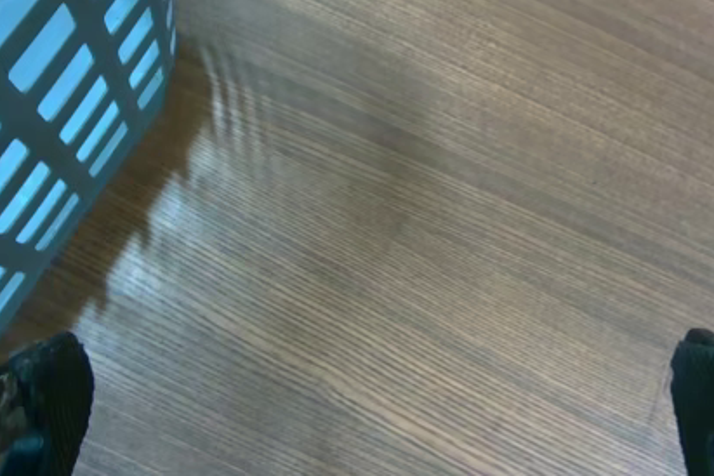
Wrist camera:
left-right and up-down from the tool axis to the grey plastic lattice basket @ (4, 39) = Left by 10 cm, up by 4 cm
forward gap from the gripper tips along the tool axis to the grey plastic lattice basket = 7 cm
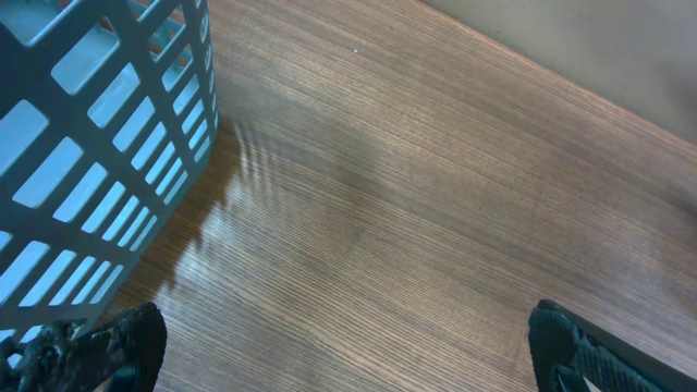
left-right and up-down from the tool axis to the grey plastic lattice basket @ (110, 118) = Left by 10 cm, up by 4 cm
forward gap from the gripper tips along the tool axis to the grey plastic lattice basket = 7 cm
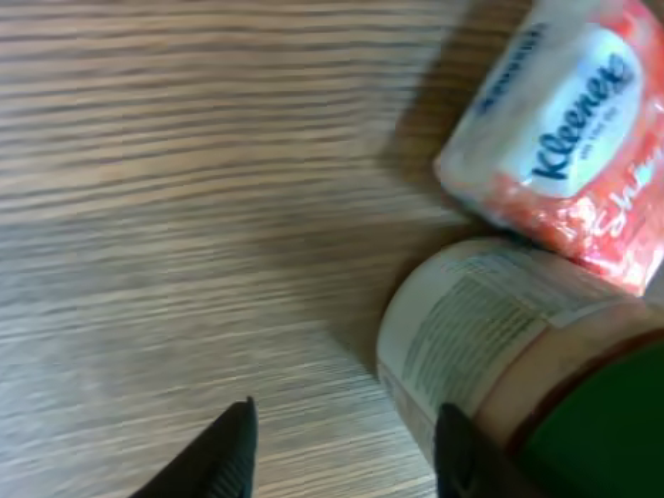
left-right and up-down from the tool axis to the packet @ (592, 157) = Right by 5 cm, up by 5 cm
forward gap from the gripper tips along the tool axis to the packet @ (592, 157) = 3 cm
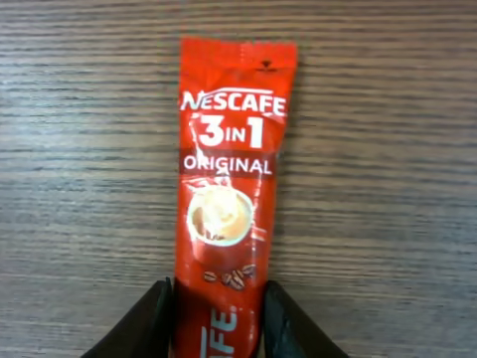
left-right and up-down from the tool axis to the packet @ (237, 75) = Right by 1 cm, up by 6 cm
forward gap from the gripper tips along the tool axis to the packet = 2 cm
